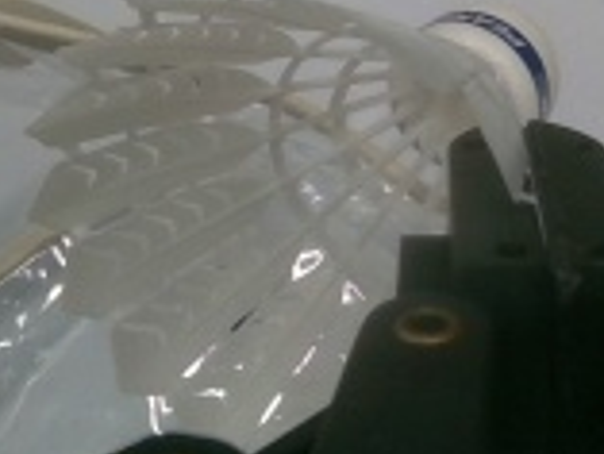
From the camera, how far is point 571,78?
0.410 metres

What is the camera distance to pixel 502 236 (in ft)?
0.291

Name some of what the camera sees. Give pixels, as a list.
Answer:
- white shuttlecock (259, 163)

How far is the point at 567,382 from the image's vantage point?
0.260 feet

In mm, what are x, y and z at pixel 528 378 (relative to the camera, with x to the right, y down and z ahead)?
(22, 15, 81)

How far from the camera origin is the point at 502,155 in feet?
0.400

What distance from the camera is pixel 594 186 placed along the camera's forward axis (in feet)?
0.319

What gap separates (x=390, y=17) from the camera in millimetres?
422

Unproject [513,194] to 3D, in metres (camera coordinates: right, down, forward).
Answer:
(0.027, -0.004, 0.103)

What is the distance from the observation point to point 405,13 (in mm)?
423

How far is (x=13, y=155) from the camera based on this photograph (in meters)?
0.398
